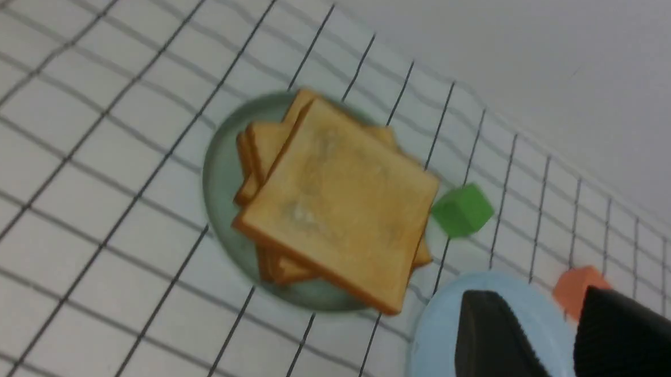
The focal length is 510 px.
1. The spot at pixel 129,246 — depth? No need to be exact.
32 cm
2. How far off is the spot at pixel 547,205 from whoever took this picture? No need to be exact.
52 cm
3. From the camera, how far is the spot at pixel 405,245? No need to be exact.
34 cm
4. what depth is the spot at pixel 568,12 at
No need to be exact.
45 cm
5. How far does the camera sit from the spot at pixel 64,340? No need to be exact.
28 cm
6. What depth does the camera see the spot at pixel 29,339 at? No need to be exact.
28 cm
